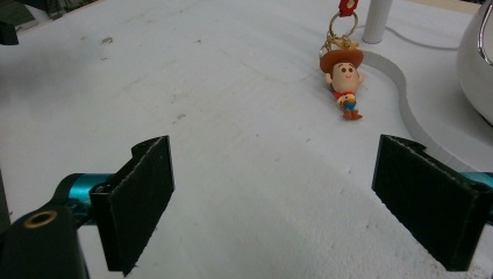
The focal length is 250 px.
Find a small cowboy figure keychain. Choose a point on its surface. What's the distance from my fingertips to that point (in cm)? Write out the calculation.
Where the fingertips would meet: pixel (266, 153), depth ≈ 11.2 cm
Small cowboy figure keychain: pixel (341, 61), depth ≈ 23.7 cm
Forward = object depth - fingertip depth = 23.7 - 11.2 = 12.5 cm
Right of the fingertips ≈ 8.1 cm
Down from the fingertips ≈ -8.0 cm
Distance = √(forward² + right² + down²) = √(12.5² + 8.1² + (-8.0)²) = 16.9 cm
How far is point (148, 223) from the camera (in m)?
0.079
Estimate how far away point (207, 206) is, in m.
0.186
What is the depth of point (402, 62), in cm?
24.5
